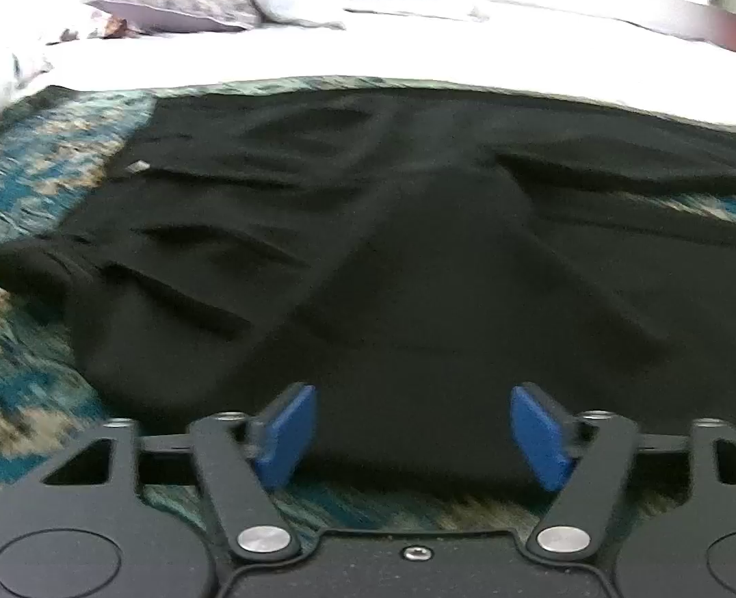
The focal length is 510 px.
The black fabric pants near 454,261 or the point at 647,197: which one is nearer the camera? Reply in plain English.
Weighing the black fabric pants near 454,261 against the point at 647,197 for camera distance, the nearer is the black fabric pants near 454,261.
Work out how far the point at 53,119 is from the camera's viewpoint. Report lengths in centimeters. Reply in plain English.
The range from the camera to the point at 53,119 is 52.7 cm.
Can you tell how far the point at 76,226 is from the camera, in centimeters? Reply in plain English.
The point at 76,226 appears at a camera distance of 30.4 cm.
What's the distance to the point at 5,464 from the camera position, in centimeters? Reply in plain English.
From where the picture was taken, the point at 5,464 is about 17.6 cm away.
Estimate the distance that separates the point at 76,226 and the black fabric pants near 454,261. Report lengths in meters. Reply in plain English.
Between the point at 76,226 and the black fabric pants near 454,261, the distance is 0.249 m.
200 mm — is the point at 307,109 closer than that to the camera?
nope
